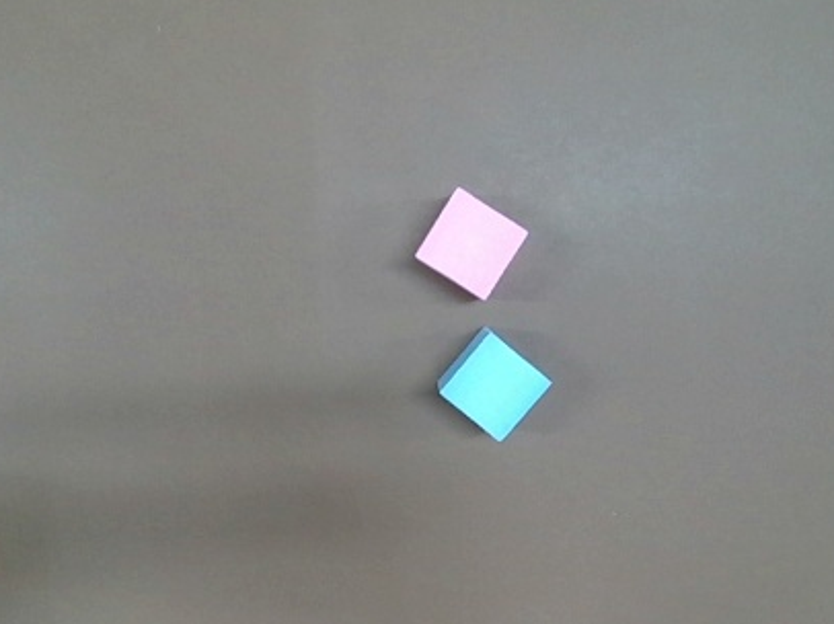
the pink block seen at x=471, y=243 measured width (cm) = 6.0
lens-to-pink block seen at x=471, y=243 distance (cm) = 58.3
